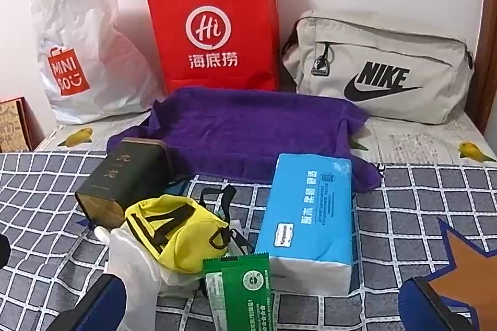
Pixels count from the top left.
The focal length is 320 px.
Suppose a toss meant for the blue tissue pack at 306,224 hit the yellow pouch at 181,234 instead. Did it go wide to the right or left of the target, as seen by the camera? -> left
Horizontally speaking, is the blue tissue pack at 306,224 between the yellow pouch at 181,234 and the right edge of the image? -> yes
